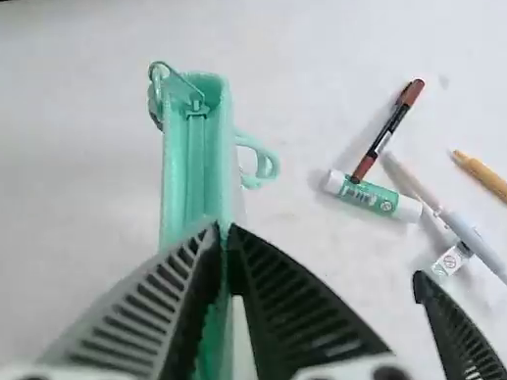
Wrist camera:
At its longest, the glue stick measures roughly 8.6 cm.
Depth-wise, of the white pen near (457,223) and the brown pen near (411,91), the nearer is the white pen.
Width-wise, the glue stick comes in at 2.1 cm.
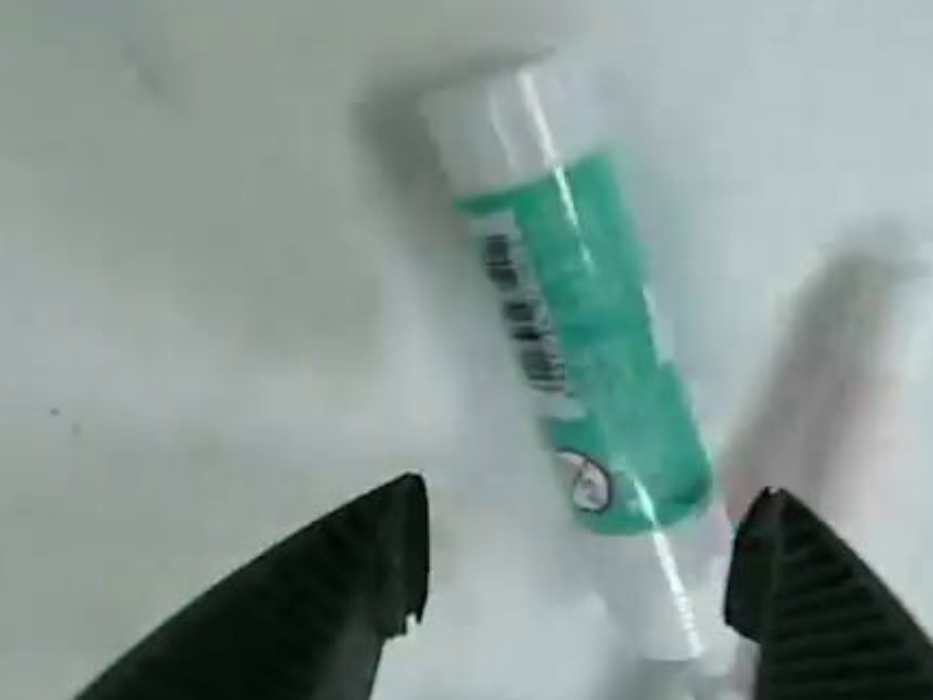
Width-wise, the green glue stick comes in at 2.2 cm.
